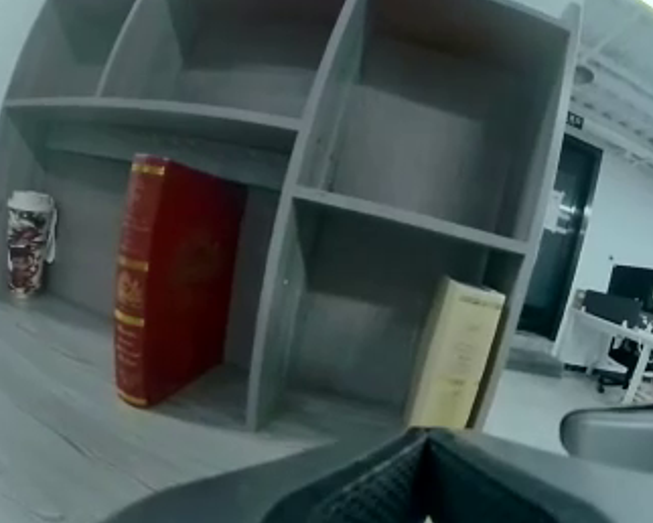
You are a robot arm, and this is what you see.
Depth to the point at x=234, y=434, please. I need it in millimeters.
That's 325mm.

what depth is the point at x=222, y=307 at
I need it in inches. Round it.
Close to 18in.

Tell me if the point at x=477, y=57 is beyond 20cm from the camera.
yes

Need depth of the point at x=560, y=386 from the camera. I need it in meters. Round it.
Maybe 1.98m.

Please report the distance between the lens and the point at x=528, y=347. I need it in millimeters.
Looks like 2433mm.

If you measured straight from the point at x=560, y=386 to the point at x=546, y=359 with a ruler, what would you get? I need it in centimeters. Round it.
Best guess: 29cm.

